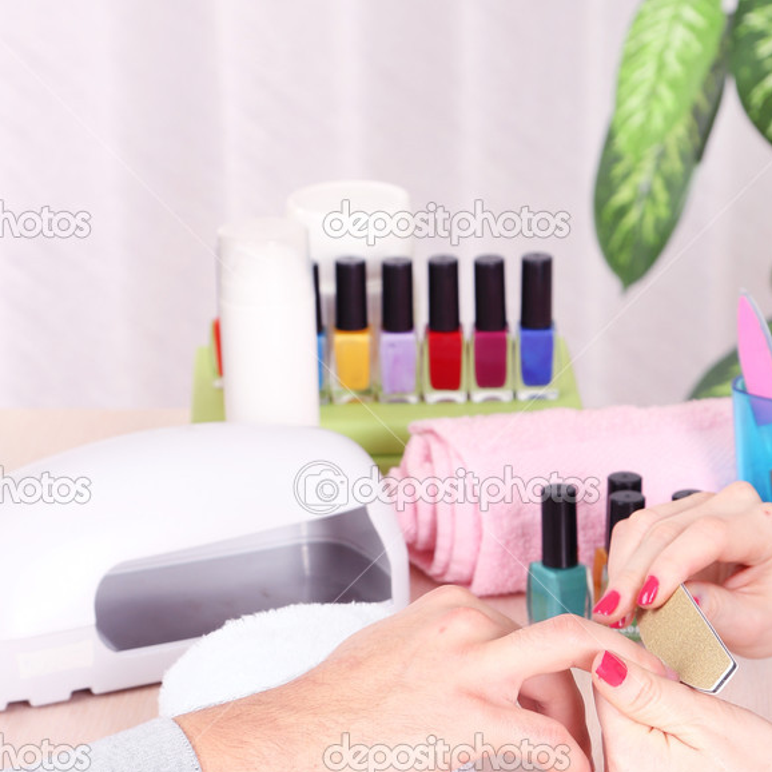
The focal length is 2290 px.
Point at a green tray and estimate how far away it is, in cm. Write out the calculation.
Position in the image: (378, 414)
Opposite edges: (193, 409), (580, 406)
Apparent span = sqrt((580 - 193)^2 + (409 - 406)^2) = 387 px
True span: about 21.7 cm
Depth = focal length * true span / apparent span = 2290 * 21.7 / 387 = 128.4 cm
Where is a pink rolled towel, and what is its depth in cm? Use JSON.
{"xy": [532, 449], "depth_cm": 118.0}
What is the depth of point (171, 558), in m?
1.07
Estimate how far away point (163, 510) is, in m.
1.07
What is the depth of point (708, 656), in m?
0.95
